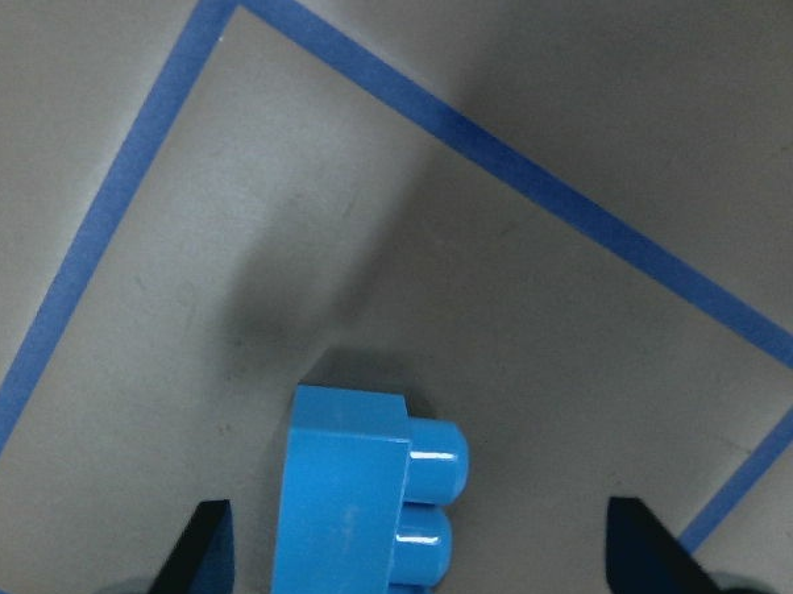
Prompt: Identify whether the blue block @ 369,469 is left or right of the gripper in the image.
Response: left

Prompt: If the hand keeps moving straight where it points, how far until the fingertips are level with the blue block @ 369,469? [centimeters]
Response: 1.5 centimeters

